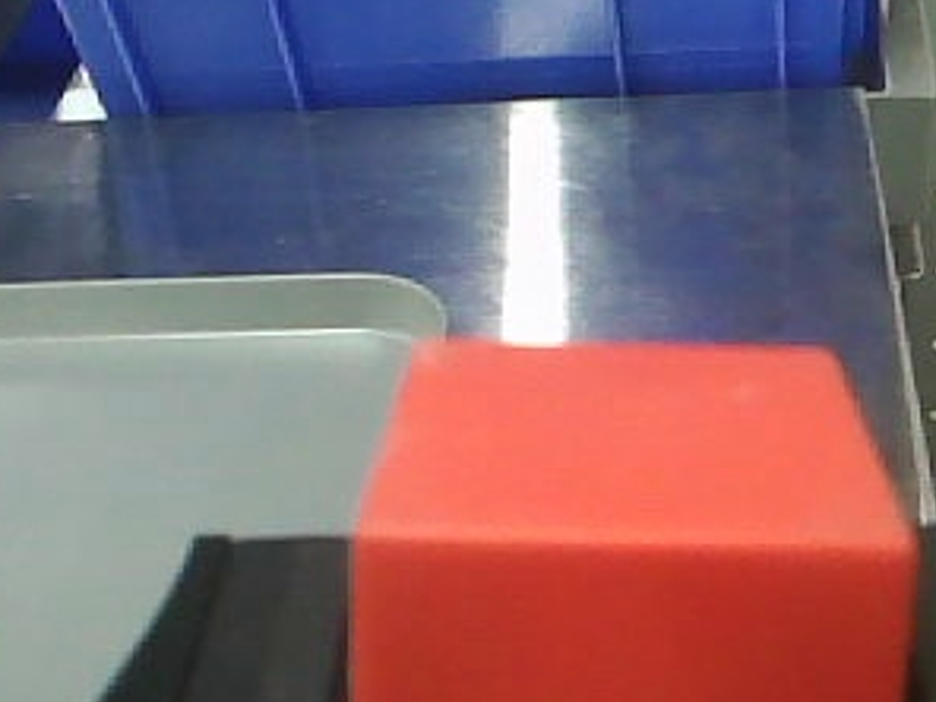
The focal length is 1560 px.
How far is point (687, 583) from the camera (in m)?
0.087
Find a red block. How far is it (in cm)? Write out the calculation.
Location: (637, 551)
Opposite edges: (351, 669), (901, 681)
Size in pixels = √((901 - 351)² + (681 - 669)²) = 550 px
Actual size ≈ 3.1 cm
Depth = focal length × actual size / size in pixels = 1560 × 3.1 / 550 = 8.8 cm
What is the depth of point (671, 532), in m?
0.087
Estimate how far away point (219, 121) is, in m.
0.625
